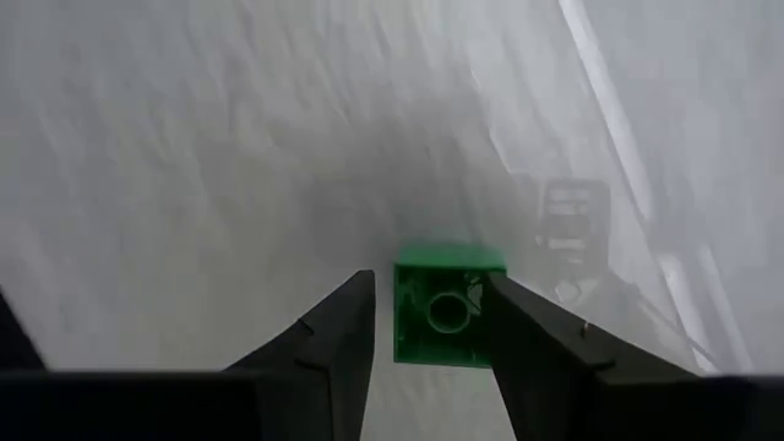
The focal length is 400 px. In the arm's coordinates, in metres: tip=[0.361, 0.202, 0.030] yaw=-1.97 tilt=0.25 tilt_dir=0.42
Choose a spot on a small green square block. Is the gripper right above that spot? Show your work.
Small green square block: at (446, 305)
Spot straight below the gripper: (432, 278)
Error right in the image ≈ 0.003 m
Error up in the image ≈ -0.008 m
Image right, in the arm's axes = (cos(yaw), sin(yaw)) = (cos(-1.97), sin(-1.97)) = (-0.389, -0.921)
Image up, in the arm's axes = (-sin(yaw), cos(yaw)) = (0.921, -0.389)
Move = error right × image right + error up × image up = 0.003 × (-0.389, -0.921) + (-0.008) × (0.921, -0.389) = (-0.009, 0.000) m
Goal = tip + move = (0.361, 0.202) + (-0.009, 0.000) = (0.352, 0.202) m
Distance to move = √((-0.009)² + 0.000²) = 0.009 m
Lined up (within 0.02 m)? 0.009 < 0.02, so yes
